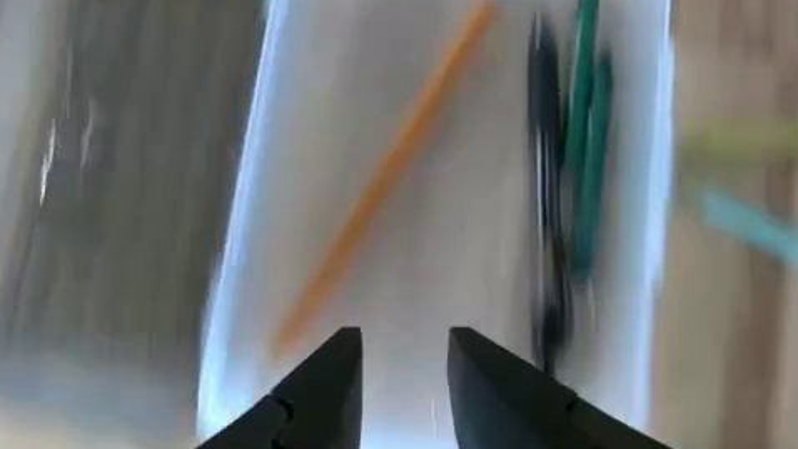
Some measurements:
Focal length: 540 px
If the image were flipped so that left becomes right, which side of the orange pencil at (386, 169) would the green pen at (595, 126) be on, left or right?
left
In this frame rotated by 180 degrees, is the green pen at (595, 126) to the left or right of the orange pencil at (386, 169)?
left
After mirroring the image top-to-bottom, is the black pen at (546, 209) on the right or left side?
right
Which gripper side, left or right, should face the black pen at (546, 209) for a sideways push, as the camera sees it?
right
